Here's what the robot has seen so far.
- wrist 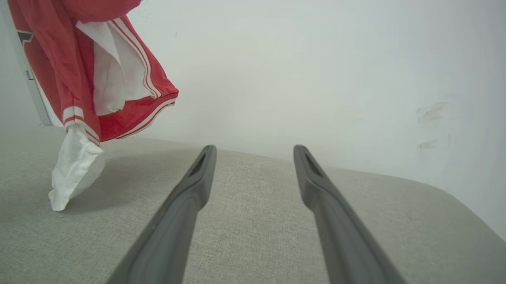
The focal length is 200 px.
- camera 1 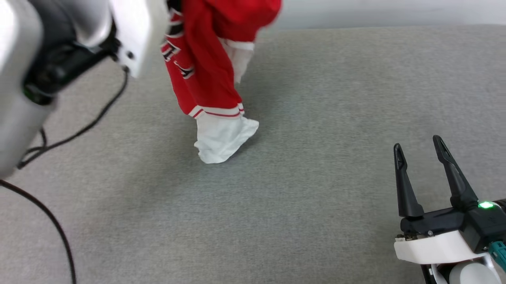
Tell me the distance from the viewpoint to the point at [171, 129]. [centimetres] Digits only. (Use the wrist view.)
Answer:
68.2
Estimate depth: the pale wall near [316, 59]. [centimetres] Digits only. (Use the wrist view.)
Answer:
50.3
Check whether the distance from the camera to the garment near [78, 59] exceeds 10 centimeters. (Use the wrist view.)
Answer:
Yep
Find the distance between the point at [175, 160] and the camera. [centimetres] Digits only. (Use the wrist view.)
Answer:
38.1
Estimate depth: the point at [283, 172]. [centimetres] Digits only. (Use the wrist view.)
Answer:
37.7
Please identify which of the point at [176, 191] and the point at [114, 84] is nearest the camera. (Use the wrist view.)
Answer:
point at [176, 191]
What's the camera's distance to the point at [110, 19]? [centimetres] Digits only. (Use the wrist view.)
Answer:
19.5
